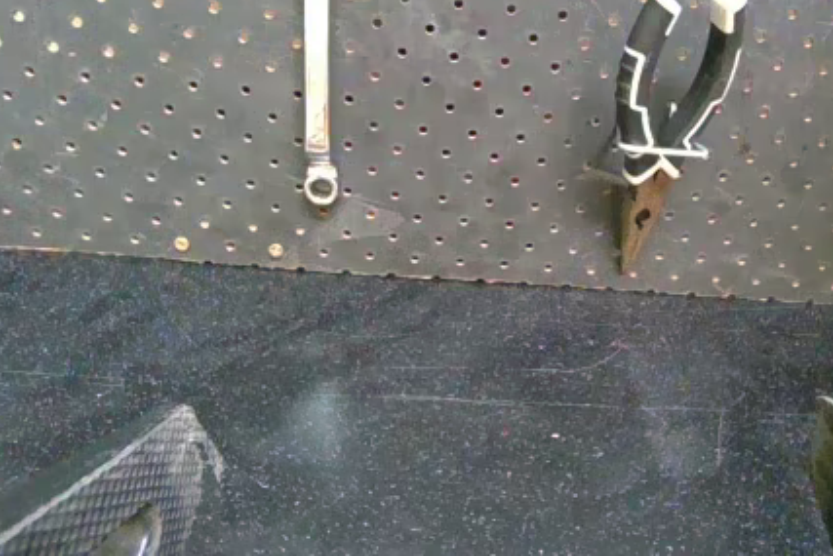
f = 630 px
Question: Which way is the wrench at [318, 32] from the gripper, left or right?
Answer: The wrench at [318, 32]? left.

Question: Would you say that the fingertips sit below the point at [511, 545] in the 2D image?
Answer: No.

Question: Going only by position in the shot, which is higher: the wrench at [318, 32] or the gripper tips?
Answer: In the shot, the wrench at [318, 32] appears higher than the gripper tips.

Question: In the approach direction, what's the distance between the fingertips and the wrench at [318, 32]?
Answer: Looks like 23.5 centimeters.

